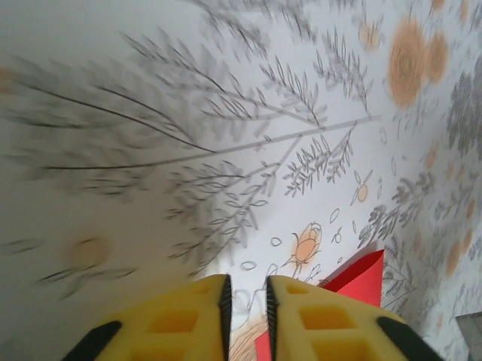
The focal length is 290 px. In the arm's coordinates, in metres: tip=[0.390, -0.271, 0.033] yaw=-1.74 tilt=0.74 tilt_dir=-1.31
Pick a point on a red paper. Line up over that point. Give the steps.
Red paper: pixel (358, 282)
Where the gripper would land: (222, 272)
Gap right in the picture ≈ 0.086 m
Gap up in the picture ≈ -0.033 m
Picture right, in the arm's axes = (cos(yaw), sin(yaw)) = (cos(-1.74), sin(-1.74)) = (-0.168, -0.986)
Picture up, in the arm's axes = (-sin(yaw), cos(yaw)) = (0.986, -0.168)
Move = gap right × picture right + gap up × picture up = 0.086 × (-0.168, -0.986) + (-0.033) × (0.986, -0.168) = (-0.047, -0.079) m
Goal = tip + move = (0.390, -0.271) + (-0.047, -0.079) = (0.343, -0.350) m
Distance to move = √((-0.047)² + (-0.079)²) = 0.092 m
Lined up already (within 0.02 m)? 0.092 ≥ 0.02, so no
